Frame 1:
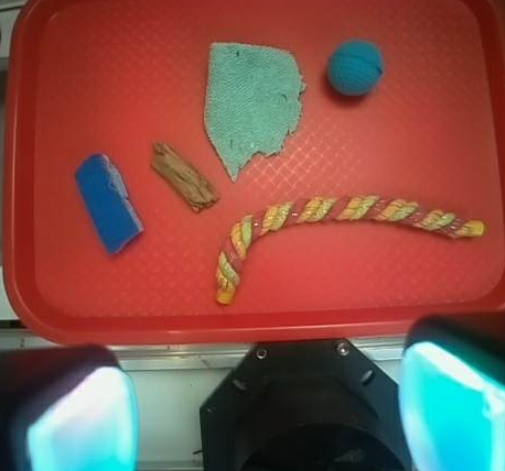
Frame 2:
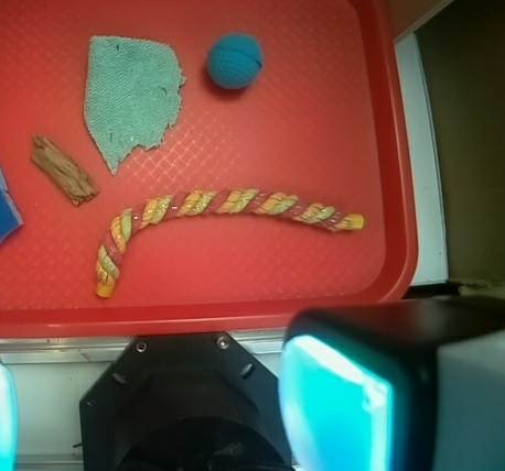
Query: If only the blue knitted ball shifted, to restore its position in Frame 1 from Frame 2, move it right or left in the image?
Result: right
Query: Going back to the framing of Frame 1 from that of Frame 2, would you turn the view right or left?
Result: left
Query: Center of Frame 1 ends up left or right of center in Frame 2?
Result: left
